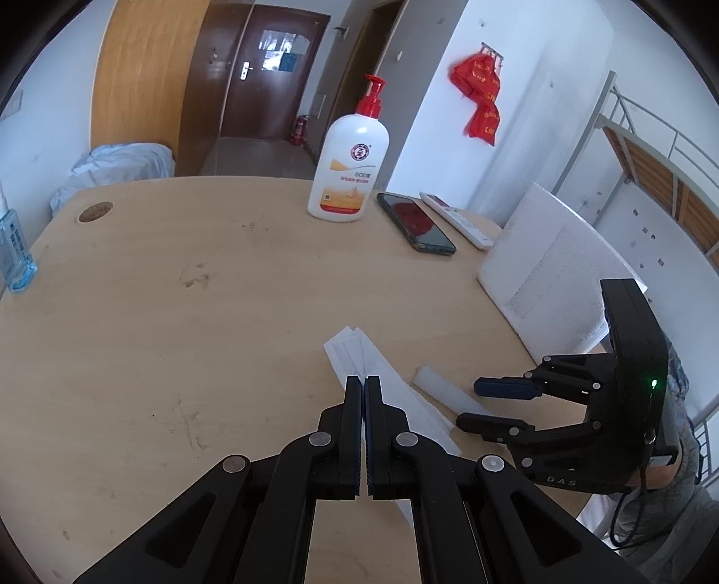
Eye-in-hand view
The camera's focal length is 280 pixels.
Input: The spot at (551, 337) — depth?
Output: about 26.1 cm
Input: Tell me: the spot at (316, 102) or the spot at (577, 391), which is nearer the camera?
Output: the spot at (577, 391)
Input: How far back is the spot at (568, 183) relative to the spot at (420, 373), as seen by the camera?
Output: about 153.2 cm
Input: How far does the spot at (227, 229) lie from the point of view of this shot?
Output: about 27.7 cm
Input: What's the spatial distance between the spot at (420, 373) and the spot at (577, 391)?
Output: about 13.5 cm
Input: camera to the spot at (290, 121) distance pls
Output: about 307.8 cm
